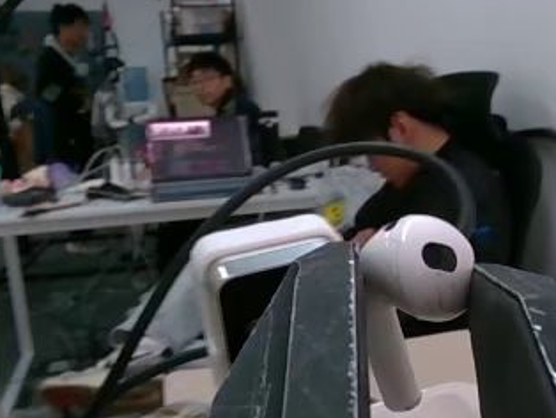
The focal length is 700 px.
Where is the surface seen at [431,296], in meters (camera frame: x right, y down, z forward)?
(0.022, 0.012, 0.097)

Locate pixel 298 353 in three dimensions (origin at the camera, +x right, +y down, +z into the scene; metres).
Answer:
(0.002, 0.014, 0.069)

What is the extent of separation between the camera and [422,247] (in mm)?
99

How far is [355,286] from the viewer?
0.08 metres

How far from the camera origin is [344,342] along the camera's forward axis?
0.07m

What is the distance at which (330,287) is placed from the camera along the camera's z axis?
8.0 centimetres

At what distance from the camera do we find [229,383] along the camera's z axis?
0.07 metres

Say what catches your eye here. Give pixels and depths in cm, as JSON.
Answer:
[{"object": "earbud", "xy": [411, 275], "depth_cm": 9.8}]

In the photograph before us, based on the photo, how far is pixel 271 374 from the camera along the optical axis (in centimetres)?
6.8

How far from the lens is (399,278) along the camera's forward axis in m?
0.10

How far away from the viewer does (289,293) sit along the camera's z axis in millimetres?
80
